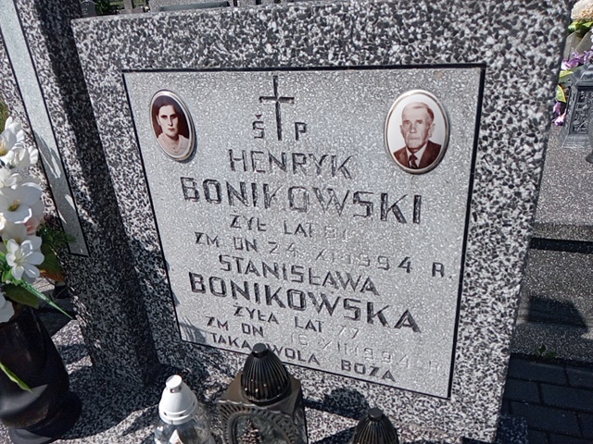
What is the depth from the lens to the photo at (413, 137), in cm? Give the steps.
Opposite edges: (417, 89), (417, 174)
Actual size across the line of sight ≈ 10.7 cm
Size in pixels = 174 − 89 = 85 px
Focal length ≈ 480 px
Depth = focal length × actual size ÷ size in pixels = 480 × 10.7 ÷ 85 = 60.4 cm
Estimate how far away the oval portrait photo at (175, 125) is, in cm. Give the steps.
Opposite edges: (161, 91), (184, 161)
Actual size across the line of sight ≈ 11.4 cm
Size in pixels = √((184 − 161)² + (161 − 91)²) = 74 px
Depth = focal length × actual size ÷ size in pixels = 480 × 11.4 ÷ 74 = 73.9 cm
